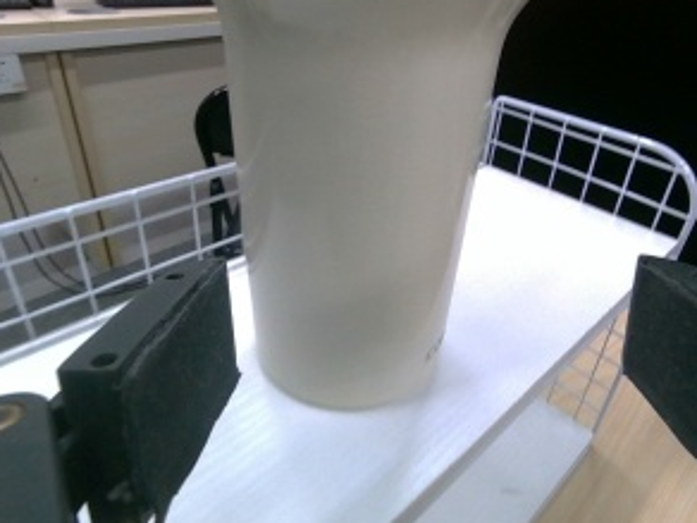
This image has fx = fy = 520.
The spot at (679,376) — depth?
8.1 centimetres
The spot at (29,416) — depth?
6.4 centimetres
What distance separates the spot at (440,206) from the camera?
15.7 centimetres
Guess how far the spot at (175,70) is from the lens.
160.3 centimetres
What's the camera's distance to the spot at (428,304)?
17.6 centimetres
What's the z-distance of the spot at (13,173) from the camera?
140.5 centimetres
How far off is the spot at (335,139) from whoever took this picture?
13.6 centimetres
